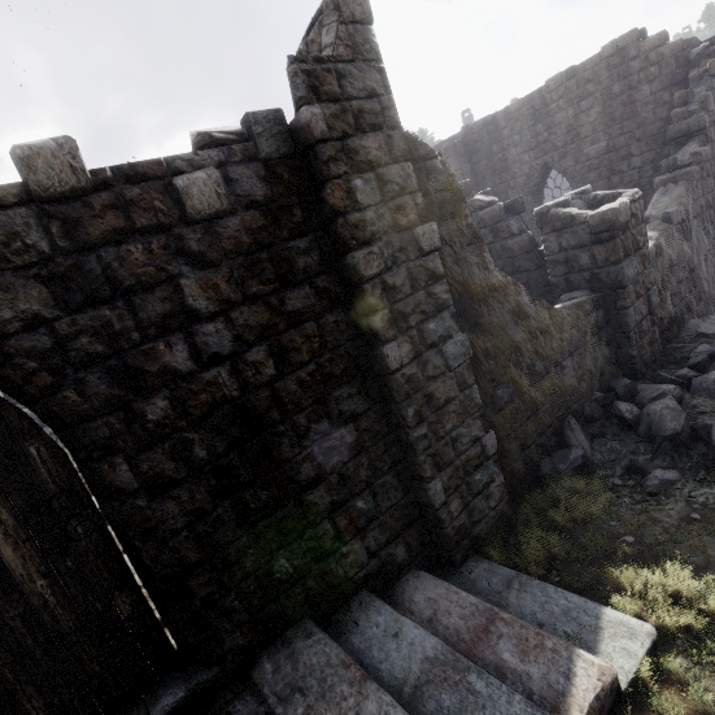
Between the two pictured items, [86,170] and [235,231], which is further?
[235,231]

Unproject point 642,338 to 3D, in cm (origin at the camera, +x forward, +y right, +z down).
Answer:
(827, 563, -37)

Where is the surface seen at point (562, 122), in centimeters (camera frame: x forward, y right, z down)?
(1641, 792, -906)

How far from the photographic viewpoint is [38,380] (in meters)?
3.13

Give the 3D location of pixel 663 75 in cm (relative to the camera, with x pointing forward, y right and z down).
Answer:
(1375, 986, -905)

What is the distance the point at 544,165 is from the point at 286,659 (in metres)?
19.3

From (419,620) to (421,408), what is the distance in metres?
2.32

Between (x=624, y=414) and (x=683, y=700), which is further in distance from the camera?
(x=624, y=414)

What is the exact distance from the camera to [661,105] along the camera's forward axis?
46.2 feet

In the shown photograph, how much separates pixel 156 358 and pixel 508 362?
4870 millimetres

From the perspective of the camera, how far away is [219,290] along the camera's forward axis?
12.9ft

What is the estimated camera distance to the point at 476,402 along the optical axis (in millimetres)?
5527

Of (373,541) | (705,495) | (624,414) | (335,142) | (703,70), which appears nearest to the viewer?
(335,142)

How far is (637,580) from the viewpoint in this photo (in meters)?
4.53

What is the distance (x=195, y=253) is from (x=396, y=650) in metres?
4.20

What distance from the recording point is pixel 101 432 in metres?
3.34

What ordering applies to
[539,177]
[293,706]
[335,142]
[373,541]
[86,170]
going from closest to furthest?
[86,170]
[293,706]
[335,142]
[373,541]
[539,177]

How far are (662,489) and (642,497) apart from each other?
311mm

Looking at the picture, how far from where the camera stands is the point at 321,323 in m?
4.55

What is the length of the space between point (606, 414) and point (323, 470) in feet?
18.5

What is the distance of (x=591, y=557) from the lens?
481cm

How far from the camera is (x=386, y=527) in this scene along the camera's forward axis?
5.02 metres

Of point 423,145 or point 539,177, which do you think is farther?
point 539,177
